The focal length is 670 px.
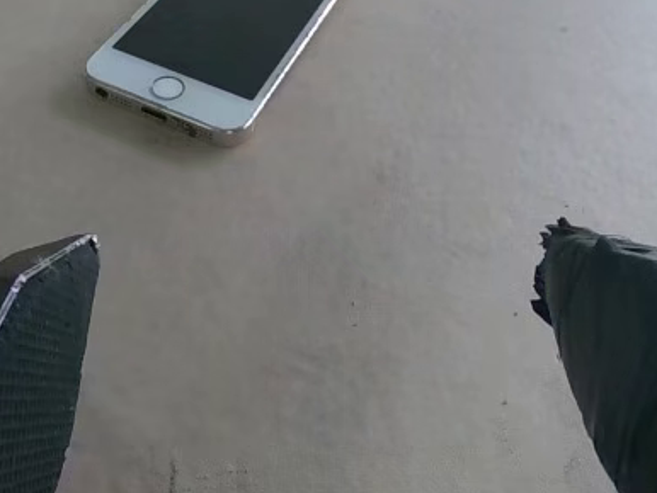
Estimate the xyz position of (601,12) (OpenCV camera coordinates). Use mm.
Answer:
(98, -85, 247)

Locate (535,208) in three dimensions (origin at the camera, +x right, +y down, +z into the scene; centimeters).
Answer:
(5.5, -1.1, 18.6)

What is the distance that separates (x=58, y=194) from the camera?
0.551 feet

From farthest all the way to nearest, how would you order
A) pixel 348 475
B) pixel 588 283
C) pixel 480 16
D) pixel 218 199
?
pixel 480 16
pixel 218 199
pixel 348 475
pixel 588 283

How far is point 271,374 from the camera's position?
0.147 metres

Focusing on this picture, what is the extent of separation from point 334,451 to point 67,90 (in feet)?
0.415

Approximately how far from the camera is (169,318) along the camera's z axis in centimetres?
15.2

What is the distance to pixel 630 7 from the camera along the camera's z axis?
0.826 feet

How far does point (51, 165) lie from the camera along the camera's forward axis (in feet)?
0.566

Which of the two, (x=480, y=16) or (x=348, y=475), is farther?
(x=480, y=16)

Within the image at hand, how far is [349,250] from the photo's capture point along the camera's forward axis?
17.0 centimetres

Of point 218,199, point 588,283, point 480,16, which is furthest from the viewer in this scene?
point 480,16

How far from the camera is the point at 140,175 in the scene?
17.5 cm

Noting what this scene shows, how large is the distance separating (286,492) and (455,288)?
6.4 cm

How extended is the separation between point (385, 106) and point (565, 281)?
4.52 inches

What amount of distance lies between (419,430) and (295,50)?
0.122 meters

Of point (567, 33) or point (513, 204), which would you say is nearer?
point (513, 204)

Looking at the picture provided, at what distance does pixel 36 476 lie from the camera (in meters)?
0.074

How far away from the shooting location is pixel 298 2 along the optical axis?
0.220 metres

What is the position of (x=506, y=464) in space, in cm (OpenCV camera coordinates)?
(3.5, 4.4, 14.2)

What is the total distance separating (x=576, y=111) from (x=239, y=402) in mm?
139

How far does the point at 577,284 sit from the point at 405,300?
0.229ft

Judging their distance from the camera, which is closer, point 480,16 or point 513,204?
point 513,204
